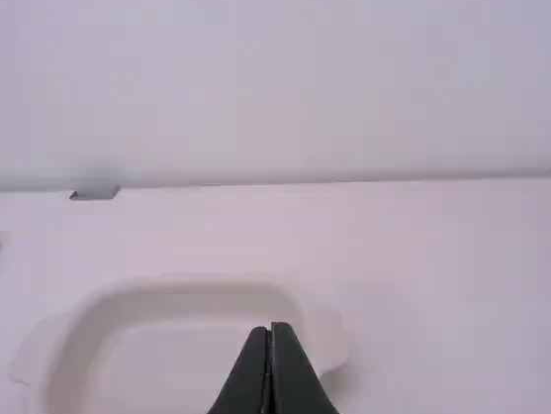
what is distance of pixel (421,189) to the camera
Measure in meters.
0.561
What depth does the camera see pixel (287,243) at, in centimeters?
45.3
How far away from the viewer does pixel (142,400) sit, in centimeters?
28.4
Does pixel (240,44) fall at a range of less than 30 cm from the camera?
No.
